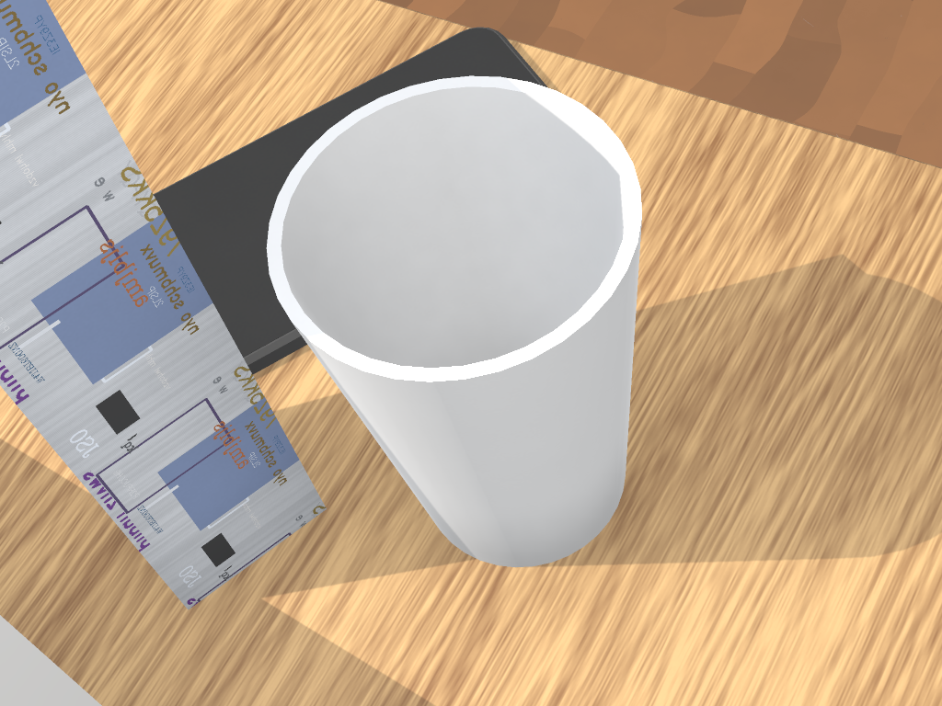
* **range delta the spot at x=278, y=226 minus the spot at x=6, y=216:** 4 cm.
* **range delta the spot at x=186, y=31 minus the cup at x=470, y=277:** 14 cm.
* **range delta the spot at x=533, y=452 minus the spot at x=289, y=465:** -5 cm.
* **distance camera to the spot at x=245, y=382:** 33 cm.
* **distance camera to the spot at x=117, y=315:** 29 cm.
